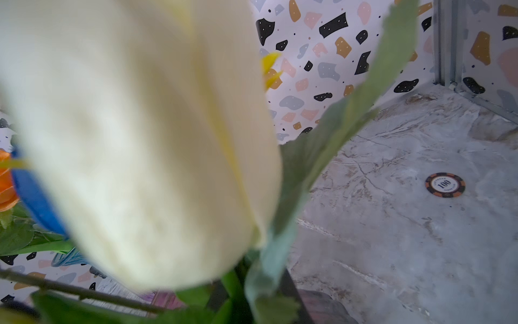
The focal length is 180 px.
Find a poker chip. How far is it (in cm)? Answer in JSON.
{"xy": [445, 185], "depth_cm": 25.9}
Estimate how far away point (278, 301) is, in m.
0.063
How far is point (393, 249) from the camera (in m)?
0.247
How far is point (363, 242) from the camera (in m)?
0.272
